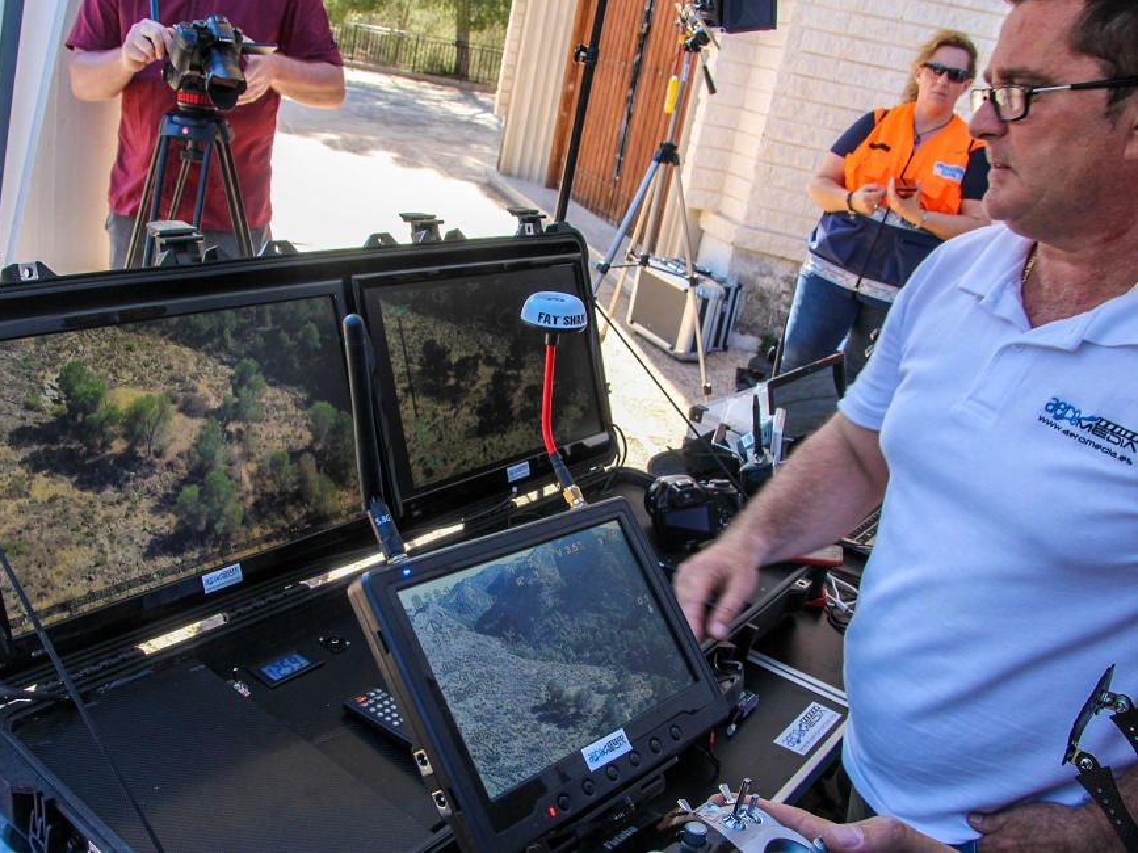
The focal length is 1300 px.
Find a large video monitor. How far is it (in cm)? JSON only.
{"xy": [150, 448], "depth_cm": 162.9}
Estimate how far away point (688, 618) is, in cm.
160.4
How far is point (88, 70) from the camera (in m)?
2.664
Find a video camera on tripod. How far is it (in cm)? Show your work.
Location: (208, 62)
Edge pixels: (181, 108), (230, 21)
Span in pixels = √((230 − 181)² + (108 − 21)²) = 100 px
Actual span ≈ 18.0 cm
Distance = focal length × actual span ÷ span in pixels = 1300 × 18.0 ÷ 100 = 234.0 cm
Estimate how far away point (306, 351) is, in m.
1.778
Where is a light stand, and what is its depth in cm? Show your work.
Location: (655, 187)
Edge pixels: (683, 5), (702, 395)
Span in pixels = √((702 − 683)² + (395 − 5)²) = 390 px
Actual span ≈ 137.8 cm
Distance = focal length × actual span ÷ span in pixels = 1300 × 137.8 ÷ 390 = 459.3 cm
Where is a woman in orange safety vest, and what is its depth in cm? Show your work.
Location: (887, 206)
Edge pixels: (790, 369), (969, 41)
Span in pixels = √((969 − 790)² + (369 − 41)²) = 374 px
Actual span ≈ 108.4 cm
Distance = focal length × actual span ÷ span in pixels = 1300 × 108.4 ÷ 374 = 376.8 cm
